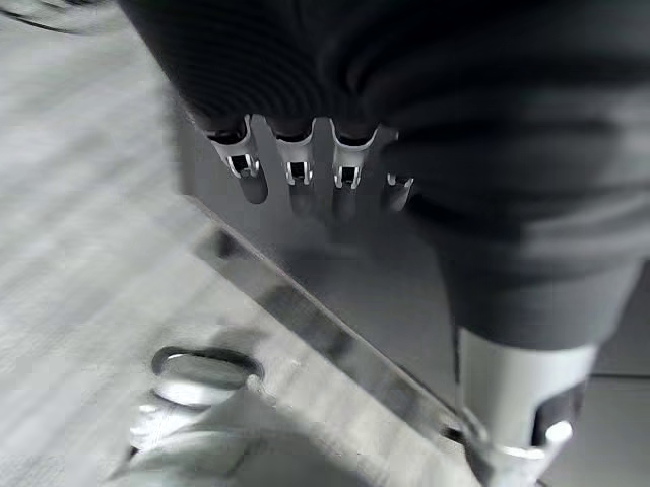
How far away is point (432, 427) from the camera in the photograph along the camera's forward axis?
686 mm

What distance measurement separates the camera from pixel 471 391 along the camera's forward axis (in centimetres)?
8.7

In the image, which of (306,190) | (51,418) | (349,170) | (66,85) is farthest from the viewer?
(66,85)

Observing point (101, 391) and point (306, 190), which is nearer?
point (306, 190)

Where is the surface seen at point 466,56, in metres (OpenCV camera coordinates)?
(0.021, -0.032, 0.049)

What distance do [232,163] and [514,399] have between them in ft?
0.441

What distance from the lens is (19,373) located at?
0.448 meters

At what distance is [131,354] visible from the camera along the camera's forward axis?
1.657ft

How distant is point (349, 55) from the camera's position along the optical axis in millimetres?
60

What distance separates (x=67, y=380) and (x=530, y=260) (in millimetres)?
610

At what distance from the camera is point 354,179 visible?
6.34 inches

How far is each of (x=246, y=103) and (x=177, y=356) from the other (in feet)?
1.695

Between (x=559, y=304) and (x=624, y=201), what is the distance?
0.022m

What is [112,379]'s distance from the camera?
0.488m

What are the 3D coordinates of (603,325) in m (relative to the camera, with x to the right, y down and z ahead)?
(0.058, 0.013, 0.066)

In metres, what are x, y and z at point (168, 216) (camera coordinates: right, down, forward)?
(-0.295, -0.086, 0.585)

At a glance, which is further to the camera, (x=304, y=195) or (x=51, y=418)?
(x=51, y=418)

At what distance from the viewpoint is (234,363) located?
0.545m

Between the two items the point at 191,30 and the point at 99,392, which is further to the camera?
the point at 99,392

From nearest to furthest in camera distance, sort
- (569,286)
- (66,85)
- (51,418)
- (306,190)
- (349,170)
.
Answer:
(569,286), (349,170), (306,190), (51,418), (66,85)

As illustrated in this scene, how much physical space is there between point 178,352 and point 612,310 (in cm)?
57.6

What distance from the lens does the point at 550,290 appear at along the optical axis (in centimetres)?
6.2

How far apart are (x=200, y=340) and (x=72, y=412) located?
0.630 ft
